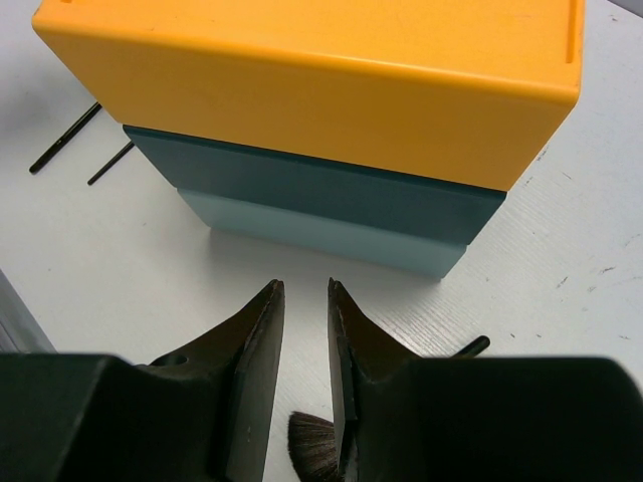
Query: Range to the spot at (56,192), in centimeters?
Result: 42.0 cm
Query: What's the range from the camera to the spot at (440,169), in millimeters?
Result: 196 mm
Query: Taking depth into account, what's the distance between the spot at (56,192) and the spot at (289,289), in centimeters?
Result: 28.0 cm
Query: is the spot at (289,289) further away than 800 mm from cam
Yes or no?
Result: no
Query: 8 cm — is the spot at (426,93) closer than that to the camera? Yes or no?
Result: no
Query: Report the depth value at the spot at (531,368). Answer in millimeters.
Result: 33 mm
